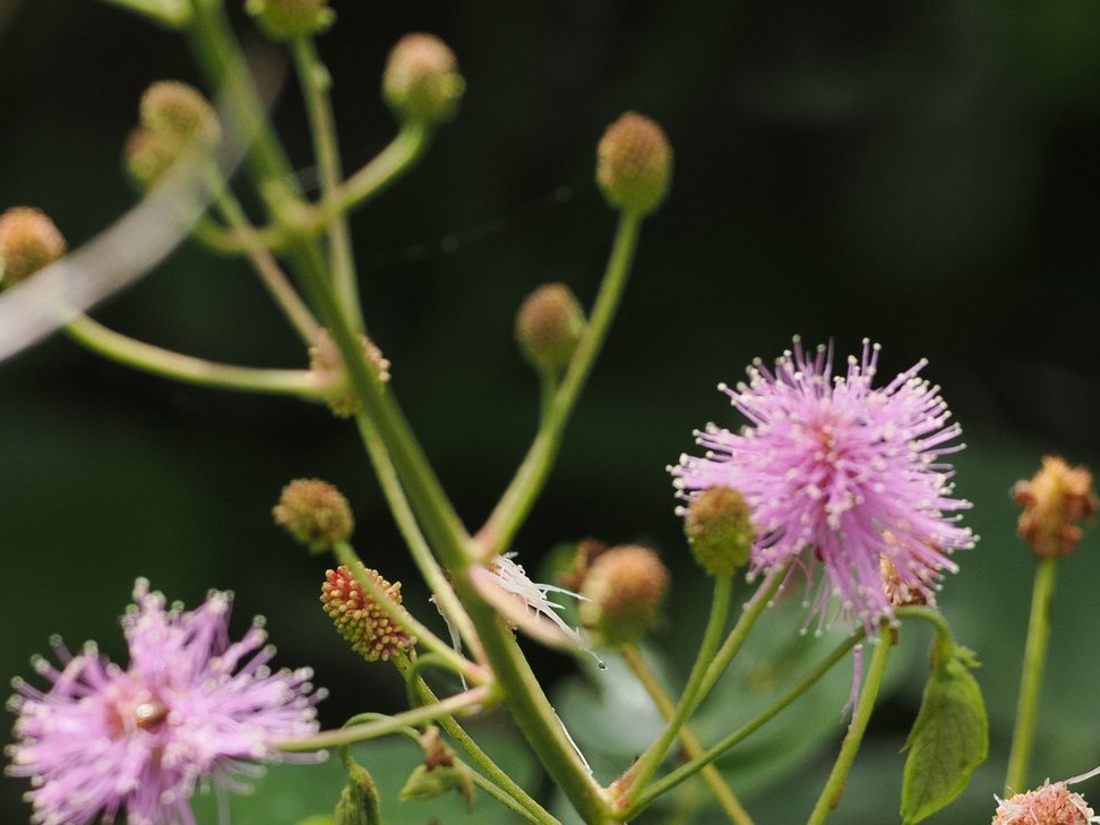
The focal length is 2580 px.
Operator: What's the range from the camera to the pink mimosa flower head at [155, 728]? (Unit: mm) Format: JSON
Robot: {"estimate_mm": 135}
Operator: depth from camera for the green stem at [561, 398]
(Unit: mm) Format: JSON
Robot: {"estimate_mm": 137}
Operator: how long the green stem at [561, 398] is? (Unit: mm) Format: JSON
Robot: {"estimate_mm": 20}
